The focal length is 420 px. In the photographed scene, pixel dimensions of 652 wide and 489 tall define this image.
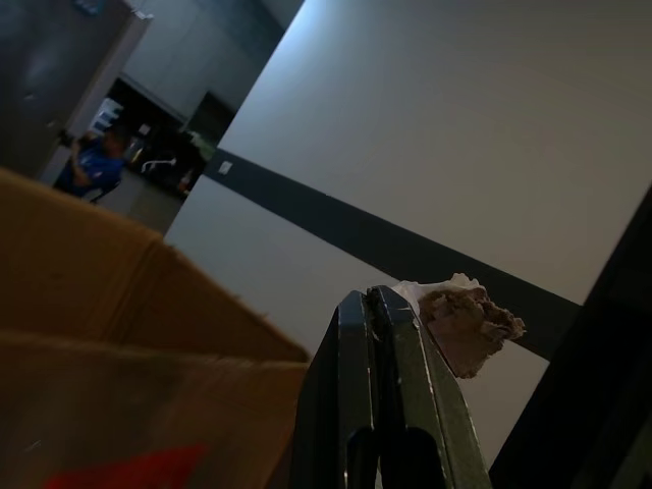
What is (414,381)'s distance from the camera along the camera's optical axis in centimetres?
6.9

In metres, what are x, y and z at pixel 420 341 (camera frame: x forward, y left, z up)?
(0.077, -0.017, -0.019)

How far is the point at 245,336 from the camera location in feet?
1.386

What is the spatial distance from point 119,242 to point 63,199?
0.261 ft

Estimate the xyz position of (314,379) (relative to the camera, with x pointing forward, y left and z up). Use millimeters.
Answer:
(76, 3, -26)

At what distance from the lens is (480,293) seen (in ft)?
0.398

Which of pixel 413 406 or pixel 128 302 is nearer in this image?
pixel 413 406

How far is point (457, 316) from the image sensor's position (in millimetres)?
115

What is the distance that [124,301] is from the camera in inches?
19.56

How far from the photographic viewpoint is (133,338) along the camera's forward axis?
1.571 ft

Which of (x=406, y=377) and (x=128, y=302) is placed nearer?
(x=406, y=377)

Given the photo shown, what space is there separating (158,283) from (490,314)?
17.52 inches

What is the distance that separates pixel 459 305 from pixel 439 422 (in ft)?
0.182

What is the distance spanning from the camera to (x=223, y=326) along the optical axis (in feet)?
1.430

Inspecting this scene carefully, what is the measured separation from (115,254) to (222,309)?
15.6cm

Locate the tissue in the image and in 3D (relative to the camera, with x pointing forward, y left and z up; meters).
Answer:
(465, 326), at (0.115, -0.038, -0.024)

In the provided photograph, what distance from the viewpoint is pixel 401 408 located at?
2.56 inches
